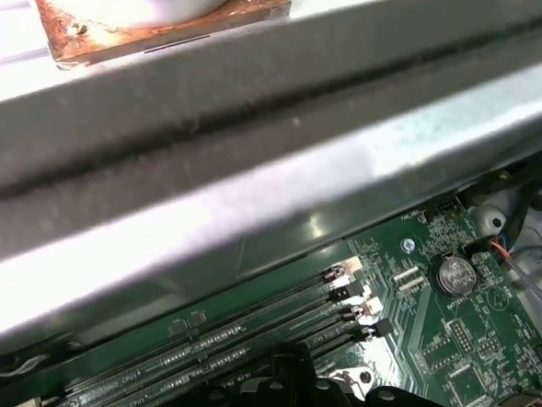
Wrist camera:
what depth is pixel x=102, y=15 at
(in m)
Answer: That's 0.222 metres.
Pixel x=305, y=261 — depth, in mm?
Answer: 182 millimetres.
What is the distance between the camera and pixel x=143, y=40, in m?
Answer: The camera is 0.228 metres from pixel x=143, y=40.
